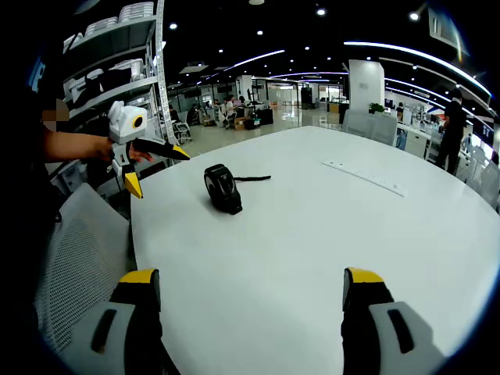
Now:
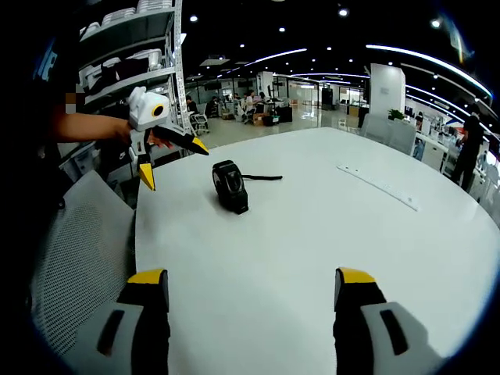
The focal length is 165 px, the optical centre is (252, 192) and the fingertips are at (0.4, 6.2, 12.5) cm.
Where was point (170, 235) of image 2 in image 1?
[168, 241]
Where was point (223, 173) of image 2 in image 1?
[215, 176]
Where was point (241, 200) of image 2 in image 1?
[235, 201]
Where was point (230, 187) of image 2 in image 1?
[223, 189]
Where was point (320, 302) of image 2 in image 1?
[322, 302]
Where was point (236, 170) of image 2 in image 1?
[228, 173]
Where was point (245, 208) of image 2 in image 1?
[239, 208]
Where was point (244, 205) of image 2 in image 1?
[238, 206]
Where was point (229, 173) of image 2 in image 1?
[221, 176]
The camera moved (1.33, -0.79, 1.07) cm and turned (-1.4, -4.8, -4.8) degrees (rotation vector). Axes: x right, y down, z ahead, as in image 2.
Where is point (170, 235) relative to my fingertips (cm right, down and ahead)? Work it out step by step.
Match in image 1: (168, 241)
Lens distortion: too large to triangulate
Estimated depth ≈ 27.8 cm
Right of the camera ≈ -15.5 cm
Down from the camera ≈ 8.1 cm
From the fingertips = (right, down, depth) − fingertips = (-15.5, 8.1, 27.8) − (0.4, 6.2, 12.5) = (-15.9, 1.9, 15.3) cm
Is that point where the fingertips would close? no
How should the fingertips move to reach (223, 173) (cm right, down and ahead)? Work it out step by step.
Match in image 1: (215, 176)
Lens distortion: small
Without the rotation = (215, 176) rotated by (1.4, 4.8, 4.8) degrees = (231, 170)
Parallax in x = 231 − 223 = 8 px, too small to triangulate
Estimated depth ≈ 30.6 cm
Right of the camera ≈ -5.6 cm
Down from the camera ≈ -3.7 cm
From the fingertips = (right, down, depth) − fingertips = (-5.6, -3.7, 30.6) − (0.4, 6.2, 12.5) = (-6.0, -9.9, 18.1) cm
Is that point where the fingertips would close? no
